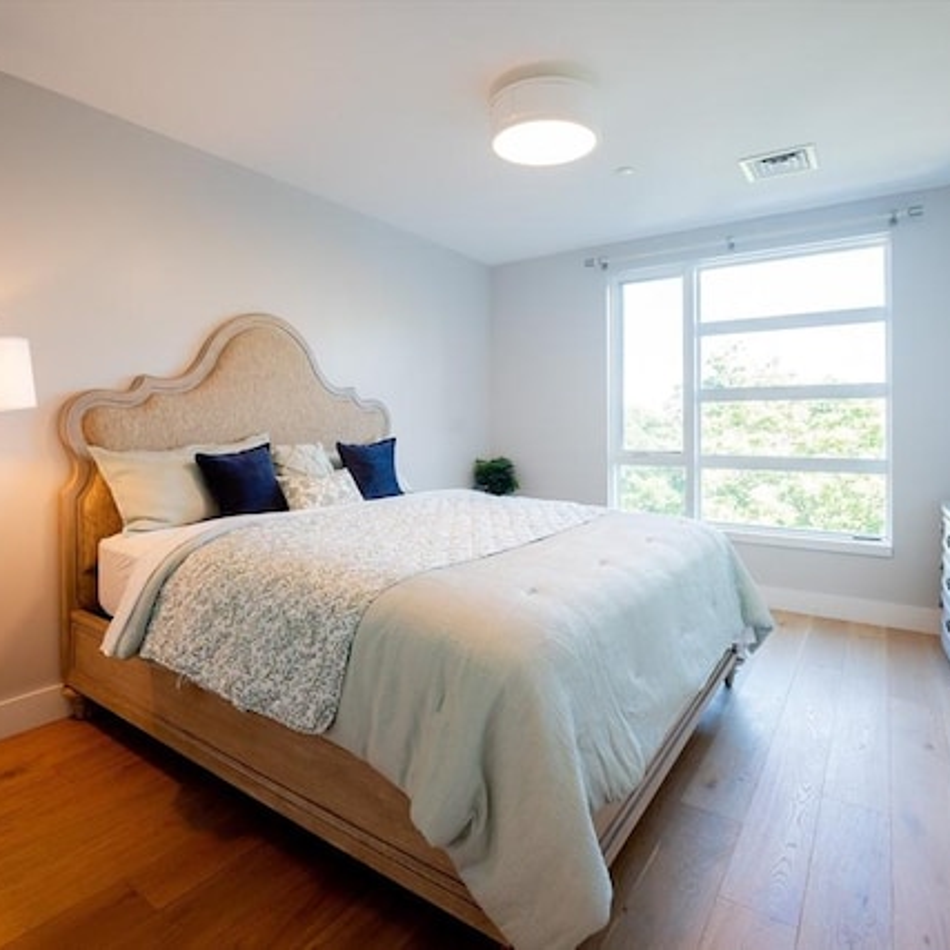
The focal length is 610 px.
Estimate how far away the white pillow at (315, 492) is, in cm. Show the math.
Edges: (283, 495), (355, 484)
Actual size ≈ 33.7 cm
Size in pixels = sqrt((355 - 283)^2 + (495 - 484)^2) = 73 px
Distance from the camera = focal length * actual size / size in pixels = 610 * 33.7 / 73 = 281.6 cm
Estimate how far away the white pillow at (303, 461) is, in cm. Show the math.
Edges: (273, 460), (331, 459)
Actual size ≈ 28.6 cm
Size in pixels = sqrt((331 - 273)^2 + (460 - 459)^2) = 58 px
Distance from the camera = focal length * actual size / size in pixels = 610 * 28.6 / 58 = 300.8 cm
